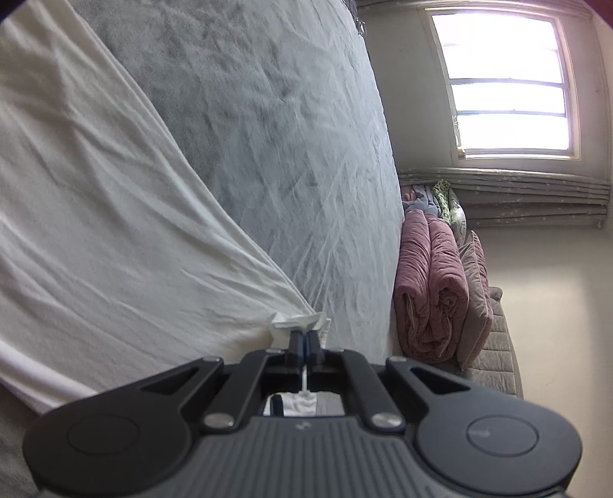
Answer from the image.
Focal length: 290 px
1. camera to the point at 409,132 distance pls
83.0in.
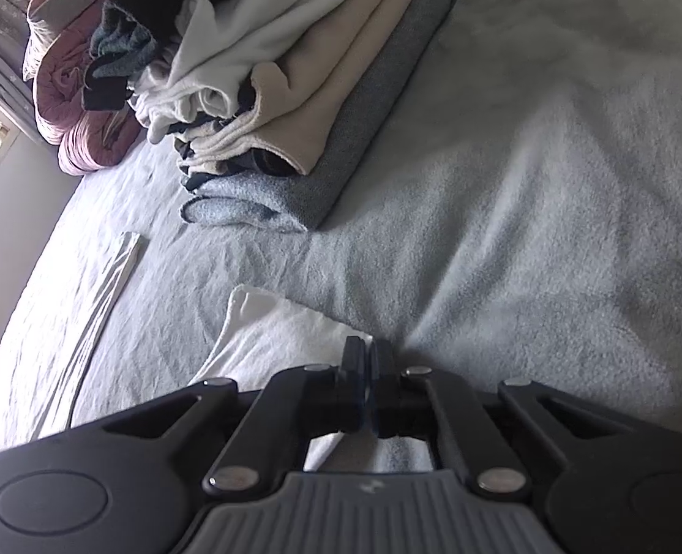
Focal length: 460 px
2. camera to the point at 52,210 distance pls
85.4in.
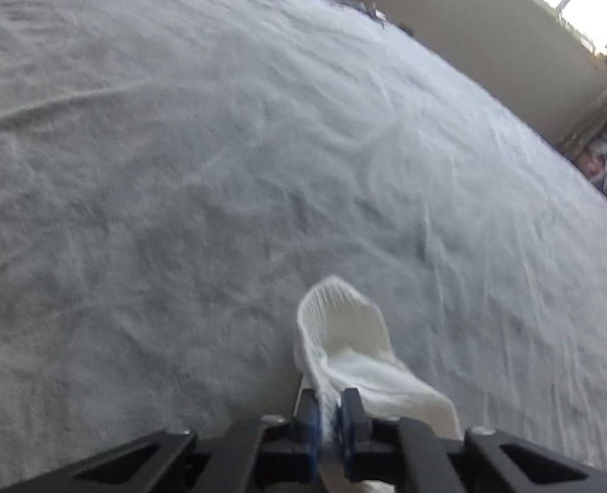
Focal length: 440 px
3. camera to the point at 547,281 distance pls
20.4in.
